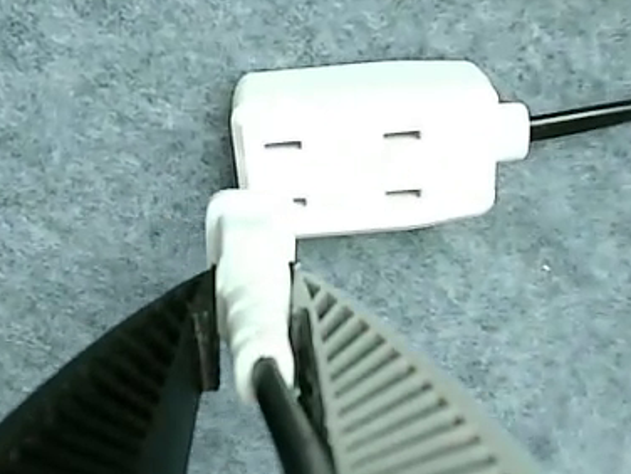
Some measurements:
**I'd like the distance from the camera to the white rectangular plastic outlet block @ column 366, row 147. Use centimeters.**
13.9

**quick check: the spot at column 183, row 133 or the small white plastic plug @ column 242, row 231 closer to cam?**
small white plastic plug @ column 242, row 231

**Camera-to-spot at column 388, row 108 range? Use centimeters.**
13.6

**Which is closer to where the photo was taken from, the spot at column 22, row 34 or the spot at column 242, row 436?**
spot at column 22, row 34

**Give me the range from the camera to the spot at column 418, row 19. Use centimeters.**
14.7

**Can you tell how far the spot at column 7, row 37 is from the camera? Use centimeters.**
14.7

